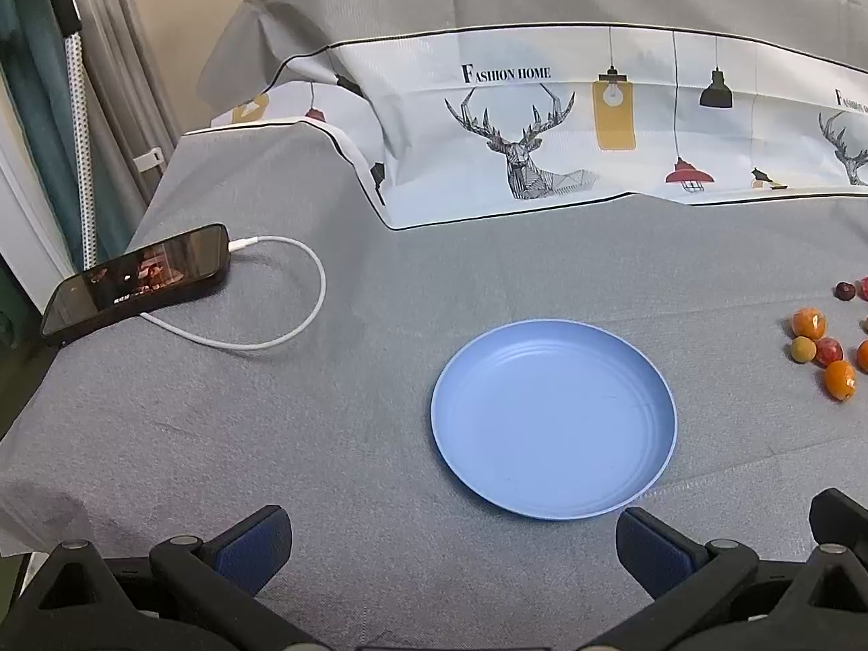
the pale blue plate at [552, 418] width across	7.7 in.
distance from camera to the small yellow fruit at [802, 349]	16.1 in.
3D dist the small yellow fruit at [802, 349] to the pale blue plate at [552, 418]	10.7 in.
